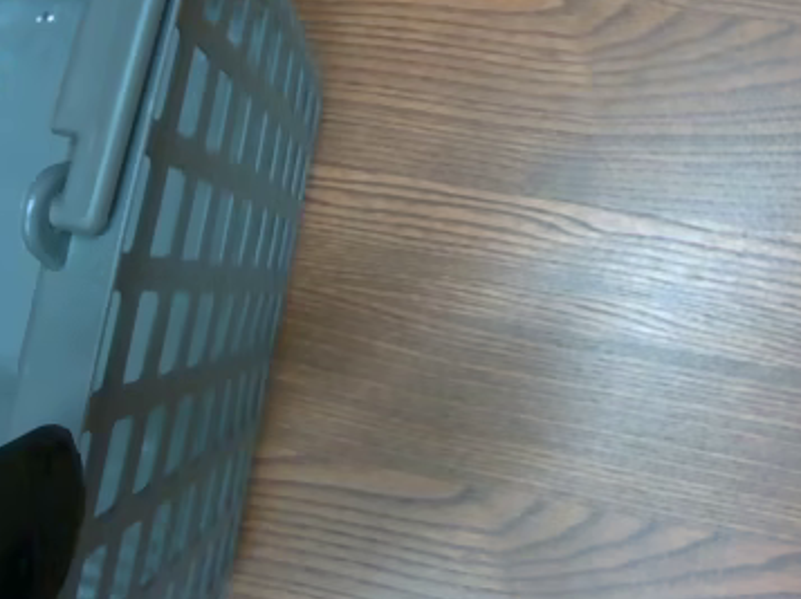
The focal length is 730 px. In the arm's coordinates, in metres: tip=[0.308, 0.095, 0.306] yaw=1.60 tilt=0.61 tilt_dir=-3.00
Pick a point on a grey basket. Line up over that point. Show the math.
Grey basket: pixel (23, 133)
Spot straight below the gripper: (491, 357)
Error right in the picture ≈ -0.284 m
Error up in the picture ≈ 0.128 m
Picture right, in the arm's axes = (cos(yaw), sin(yaw)) = (cos(1.60), sin(1.60)) = (-0.029, 1.000)
Picture up, in the arm's axes = (-sin(yaw), cos(yaw)) = (-1.000, -0.029)
Move = error right * picture right + error up * picture up = -0.284 * (-0.029, 1.000) + 0.128 * (-1.000, -0.029) = (-0.120, -0.288) m
New position = tip + move = (0.308, 0.095) + (-0.120, -0.288) = (0.188, -0.193) m
Distance to move = sqrt((-0.120)^2 + (-0.288)^2) = 0.312 m
Lined up already (within 0.02 m)? 0.312 >= 0.02, so no
